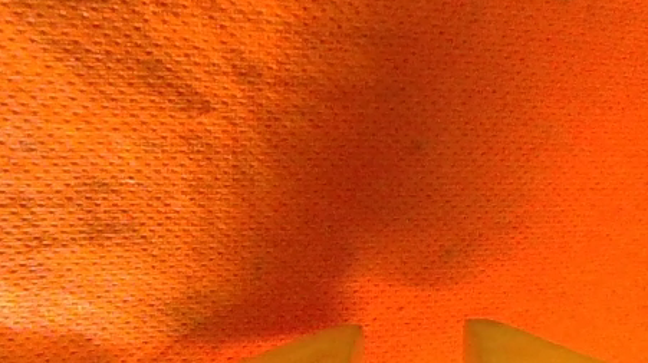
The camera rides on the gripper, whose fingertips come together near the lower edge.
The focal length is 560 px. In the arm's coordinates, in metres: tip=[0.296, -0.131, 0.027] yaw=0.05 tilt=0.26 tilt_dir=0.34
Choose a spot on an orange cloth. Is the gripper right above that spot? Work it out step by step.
Orange cloth: at (404, 69)
Where the gripper would land: (399, 308)
Gap right in the image ≈ 0.001 m
Gap up in the image ≈ 0.045 m
Image right, in the arm's axes = (cos(yaw), sin(yaw)) = (cos(0.05), sin(0.05)) = (0.999, 0.050)
Image up, in the arm's axes = (-sin(yaw), cos(yaw)) = (-0.050, 0.999)
Move = gap right * image right + gap up * image up = 0.001 * (0.999, 0.050) + 0.045 * (-0.050, 0.999) = (-0.001, 0.045) m
Target = tip + move = (0.296, -0.131) + (-0.001, 0.045) = (0.295, -0.086) m
Length of the move = sqrt((-0.001)^2 + 0.045^2) = 0.045 m
Lined up (within 0.02 m)? 0.045 >= 0.02, so no
